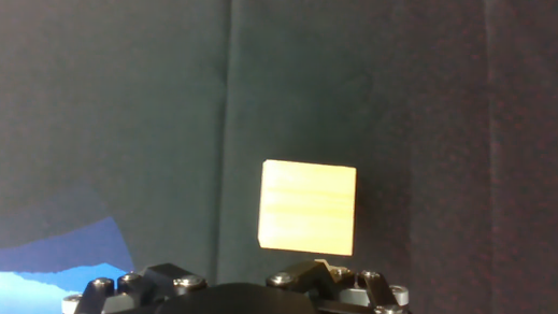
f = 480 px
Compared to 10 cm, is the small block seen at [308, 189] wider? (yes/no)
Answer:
no
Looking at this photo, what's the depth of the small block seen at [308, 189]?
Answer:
32.9 cm
